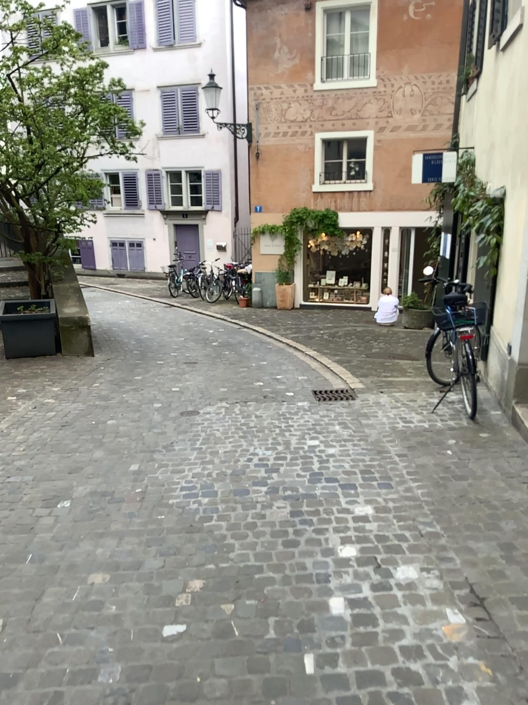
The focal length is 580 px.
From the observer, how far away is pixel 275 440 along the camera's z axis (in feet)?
14.4

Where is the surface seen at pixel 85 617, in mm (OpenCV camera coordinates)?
(-727, 1112, 2379)

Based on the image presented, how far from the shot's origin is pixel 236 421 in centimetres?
485

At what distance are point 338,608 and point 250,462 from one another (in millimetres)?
1673

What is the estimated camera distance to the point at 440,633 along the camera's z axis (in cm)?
219

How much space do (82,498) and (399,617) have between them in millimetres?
2007

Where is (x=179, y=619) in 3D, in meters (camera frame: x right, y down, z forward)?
(-0.34, 1.11, 2.34)

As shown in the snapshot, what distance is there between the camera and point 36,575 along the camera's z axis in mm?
2688

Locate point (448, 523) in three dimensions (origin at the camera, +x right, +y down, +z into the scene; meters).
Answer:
(0.97, 0.93, 3.03)

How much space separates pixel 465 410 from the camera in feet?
16.3

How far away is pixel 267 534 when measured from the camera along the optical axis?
3.00 meters

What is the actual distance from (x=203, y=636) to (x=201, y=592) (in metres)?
0.29

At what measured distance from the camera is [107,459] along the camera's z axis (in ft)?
13.4

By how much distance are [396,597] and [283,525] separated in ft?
2.64

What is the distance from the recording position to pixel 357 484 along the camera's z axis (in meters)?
3.57

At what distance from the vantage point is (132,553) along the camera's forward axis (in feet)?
9.35
